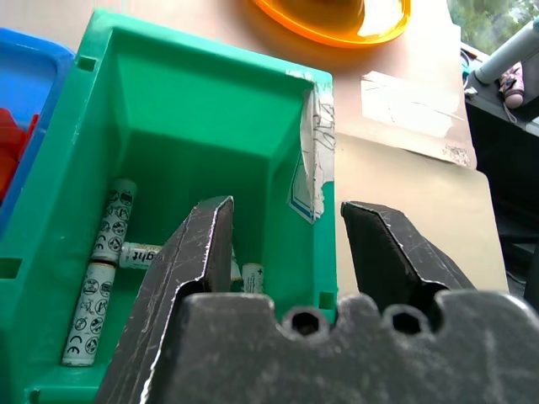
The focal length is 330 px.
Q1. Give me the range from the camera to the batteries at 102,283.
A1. 15.7cm.

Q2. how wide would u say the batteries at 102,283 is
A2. The batteries at 102,283: about 1.3cm.

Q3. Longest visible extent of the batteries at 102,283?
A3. I'd put the batteries at 102,283 at 4.5cm.

